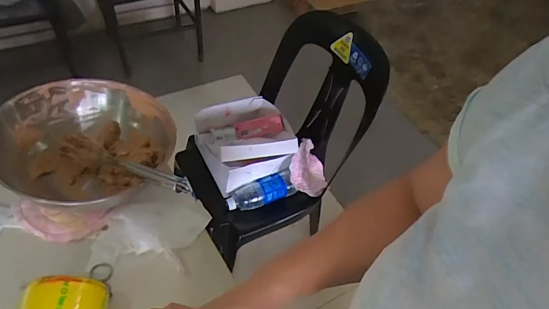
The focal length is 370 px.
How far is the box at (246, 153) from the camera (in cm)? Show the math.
Endpoints: (202, 158), (285, 118)
Real size ≈ 25.7 cm
Apparent size = √((285 - 202)² + (158 - 118)²) = 92 px
Depth = focal length × real size / apparent size = 370 × 25.7 / 92 = 103.4 cm
